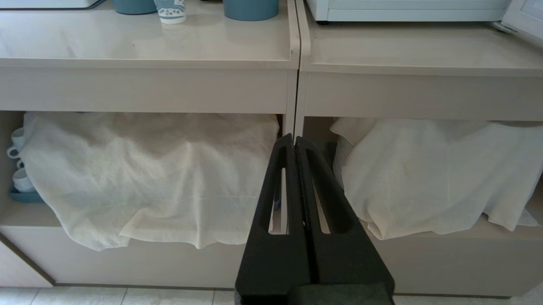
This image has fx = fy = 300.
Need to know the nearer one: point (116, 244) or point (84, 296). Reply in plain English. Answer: Depth-wise, of point (116, 244) and point (84, 296), the nearer is point (116, 244).
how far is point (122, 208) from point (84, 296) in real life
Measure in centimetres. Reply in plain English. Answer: The estimated distance from point (122, 208) to point (84, 296) is 48.8cm.
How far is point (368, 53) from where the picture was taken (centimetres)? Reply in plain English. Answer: In camera coordinates, point (368, 53) has a depth of 48.5cm.
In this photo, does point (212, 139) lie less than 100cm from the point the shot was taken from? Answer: yes
